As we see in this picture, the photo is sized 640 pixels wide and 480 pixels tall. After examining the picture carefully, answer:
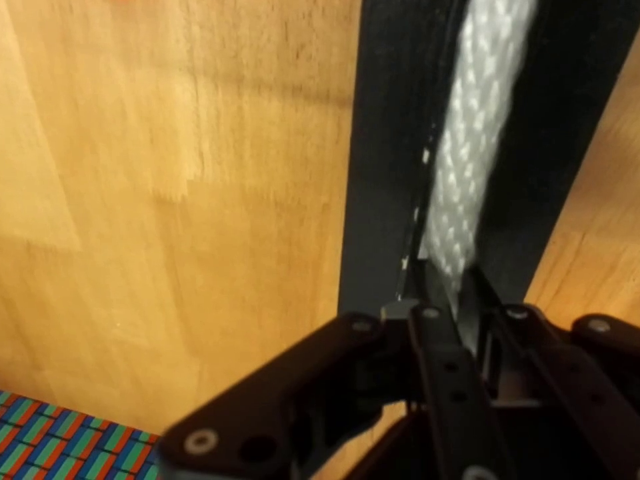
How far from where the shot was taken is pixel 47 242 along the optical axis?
0.325 meters

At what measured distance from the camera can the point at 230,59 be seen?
21.1 cm

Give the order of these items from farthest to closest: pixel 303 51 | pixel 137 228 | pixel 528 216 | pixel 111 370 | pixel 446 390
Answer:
pixel 111 370 > pixel 137 228 > pixel 303 51 > pixel 528 216 > pixel 446 390

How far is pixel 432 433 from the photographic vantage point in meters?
0.076

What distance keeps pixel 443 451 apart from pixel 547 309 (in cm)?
19.8

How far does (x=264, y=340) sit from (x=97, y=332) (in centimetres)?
13.7

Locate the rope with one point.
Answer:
(473,127)

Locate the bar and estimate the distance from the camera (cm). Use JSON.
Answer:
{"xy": [381, 167], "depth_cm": 15.2}

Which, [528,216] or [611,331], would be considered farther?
[528,216]

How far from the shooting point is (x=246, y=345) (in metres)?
0.338

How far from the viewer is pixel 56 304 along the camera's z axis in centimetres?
36.8

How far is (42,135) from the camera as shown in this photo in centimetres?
26.9

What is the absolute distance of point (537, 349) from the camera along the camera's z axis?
0.330 feet

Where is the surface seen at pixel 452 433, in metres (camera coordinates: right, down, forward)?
(0.021, 0.030, 0.075)

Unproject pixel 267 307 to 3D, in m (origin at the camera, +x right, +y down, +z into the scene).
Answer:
(-0.032, 0.042, 0.306)

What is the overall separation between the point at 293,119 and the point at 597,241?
14.8 centimetres

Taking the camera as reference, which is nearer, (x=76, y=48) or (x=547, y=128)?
(x=547, y=128)

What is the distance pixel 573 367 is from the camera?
0.308 ft

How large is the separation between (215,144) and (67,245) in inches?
5.63
